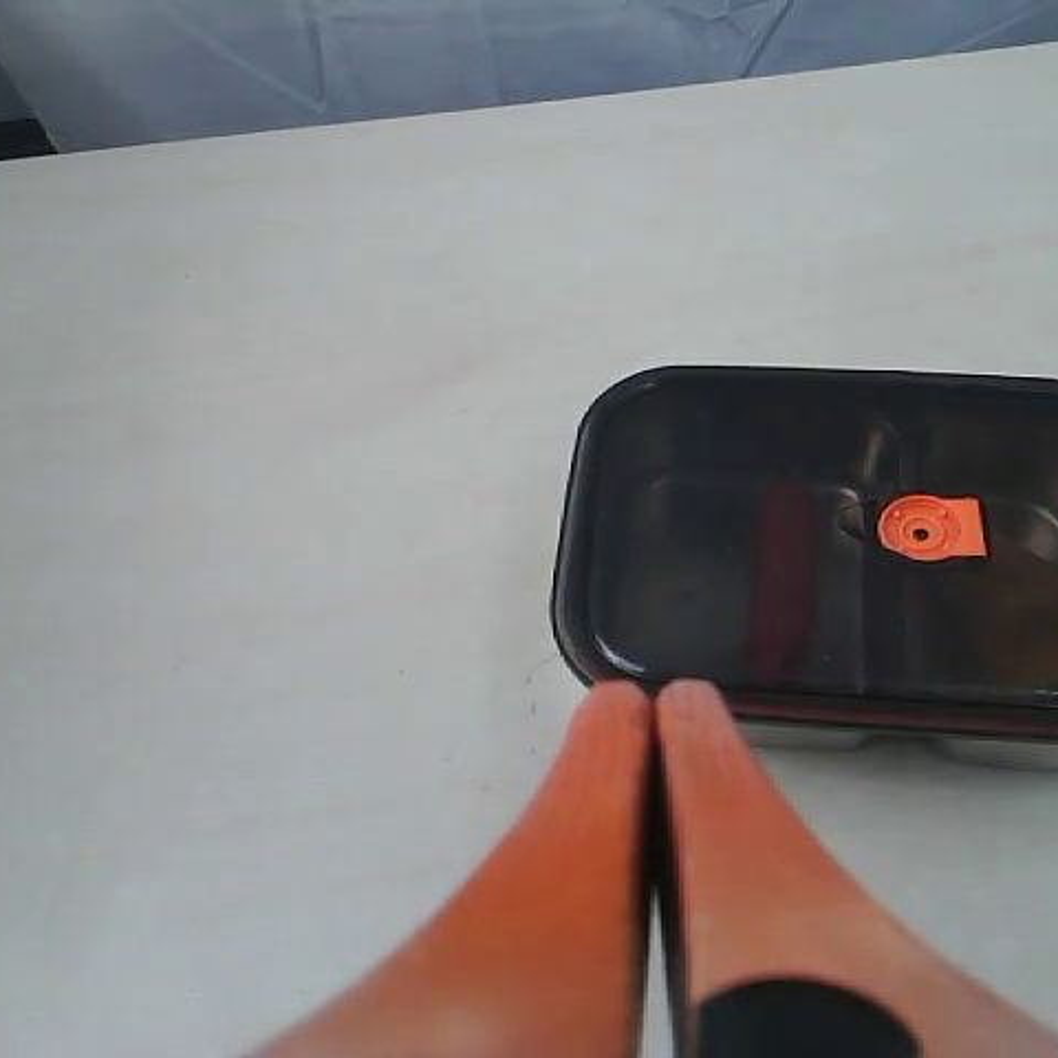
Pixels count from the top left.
How wide is the small orange valve from the gripper's point of view, in centimetres? Number only.
3.7
What's the z-distance of the lid from the camera, in centimetres? Number only.
39.7
please estimate depth for the small orange valve
In centimetres, please. Number only.
40.0
